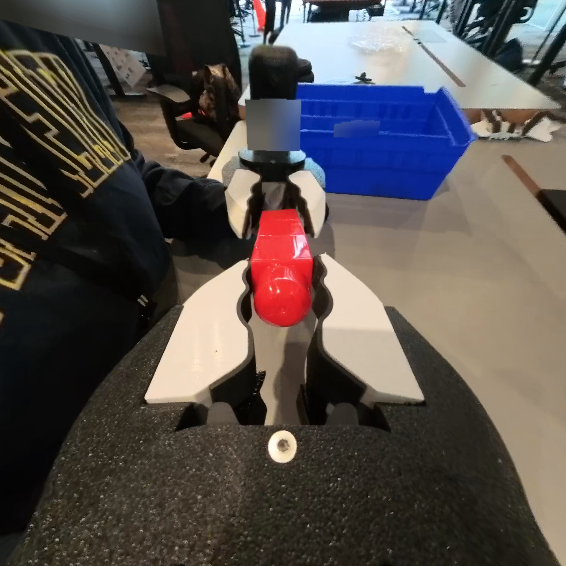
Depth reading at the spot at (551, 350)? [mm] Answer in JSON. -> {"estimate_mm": 248}
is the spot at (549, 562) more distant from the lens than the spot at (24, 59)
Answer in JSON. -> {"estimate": false}
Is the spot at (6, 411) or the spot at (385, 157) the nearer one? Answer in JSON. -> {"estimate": "spot at (6, 411)"}
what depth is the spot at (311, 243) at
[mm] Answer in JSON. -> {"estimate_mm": 348}
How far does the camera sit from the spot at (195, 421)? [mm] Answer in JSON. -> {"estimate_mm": 63}
